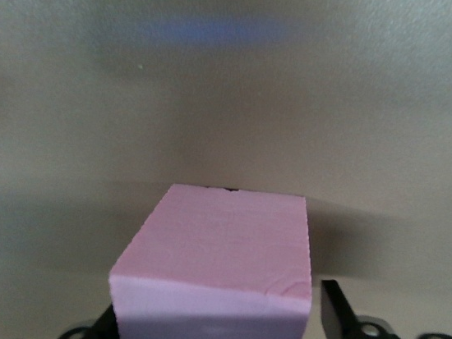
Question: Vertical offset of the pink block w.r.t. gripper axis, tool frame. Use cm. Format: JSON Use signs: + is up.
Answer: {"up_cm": 3.1}

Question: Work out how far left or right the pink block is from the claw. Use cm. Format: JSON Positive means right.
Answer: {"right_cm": -0.4}

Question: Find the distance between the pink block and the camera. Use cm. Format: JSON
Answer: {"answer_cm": 10.1}

